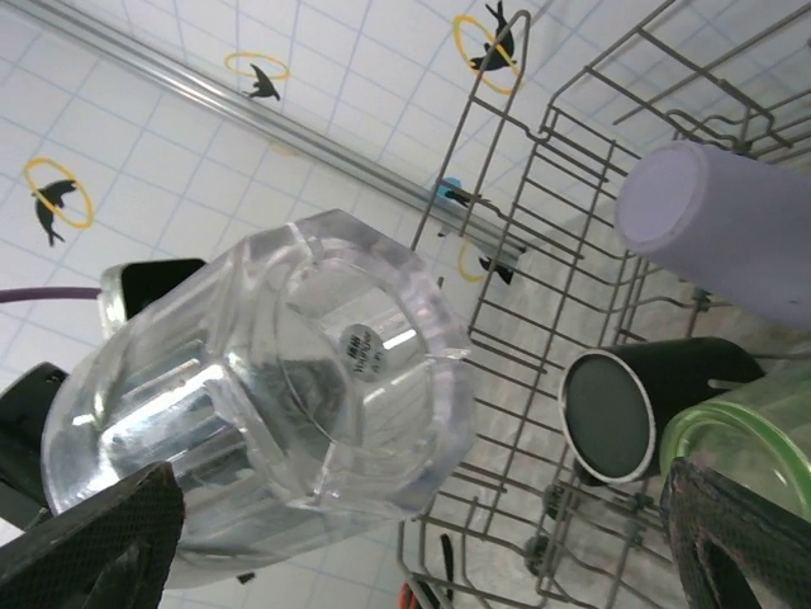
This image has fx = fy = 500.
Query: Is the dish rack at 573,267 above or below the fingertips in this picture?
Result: Above.
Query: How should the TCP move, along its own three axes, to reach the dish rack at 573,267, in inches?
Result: Right 6 inches, down 4 inches, forward 15 inches.
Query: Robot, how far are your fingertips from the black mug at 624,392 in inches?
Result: About 9 inches.
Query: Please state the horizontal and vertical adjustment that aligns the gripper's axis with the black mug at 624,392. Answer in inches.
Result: Right 5 inches, down 4 inches.
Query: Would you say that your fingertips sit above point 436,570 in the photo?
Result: Yes.
